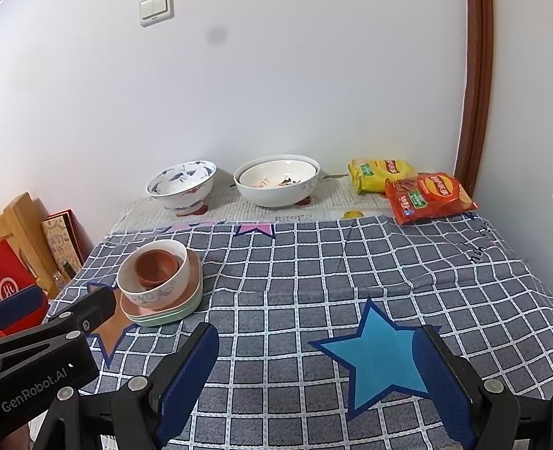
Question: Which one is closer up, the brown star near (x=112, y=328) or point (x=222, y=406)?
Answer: Closer: point (x=222, y=406)

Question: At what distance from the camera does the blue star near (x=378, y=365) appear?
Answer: Depth: 0.290 m.

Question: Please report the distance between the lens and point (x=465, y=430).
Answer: It's roughly 0.051 m from the lens.

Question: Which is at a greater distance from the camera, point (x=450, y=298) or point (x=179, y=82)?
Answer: That's point (x=179, y=82).

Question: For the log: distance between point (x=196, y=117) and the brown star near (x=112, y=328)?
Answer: 0.530 m or so.

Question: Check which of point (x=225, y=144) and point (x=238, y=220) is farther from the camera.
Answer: Point (x=225, y=144), it's more distant.

